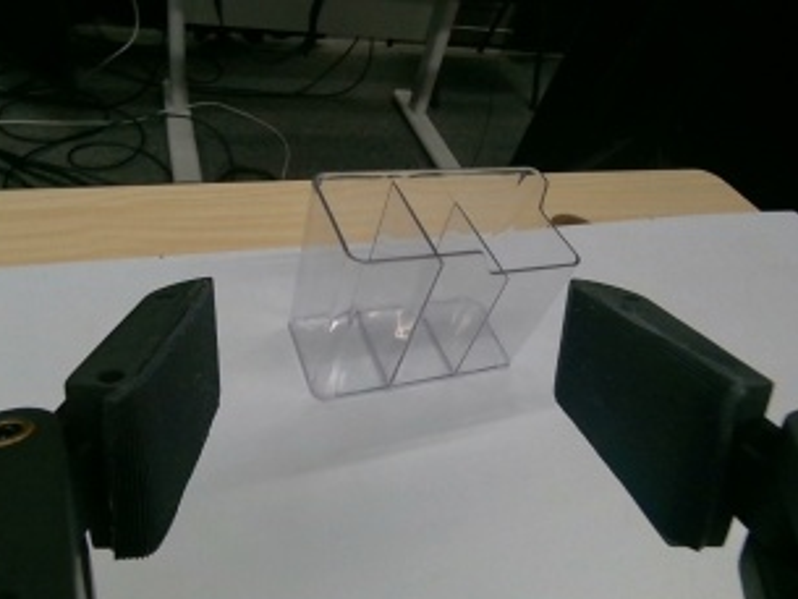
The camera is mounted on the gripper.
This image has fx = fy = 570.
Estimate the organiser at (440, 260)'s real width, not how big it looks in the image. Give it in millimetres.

139 millimetres

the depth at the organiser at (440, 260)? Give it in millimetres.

250 millimetres

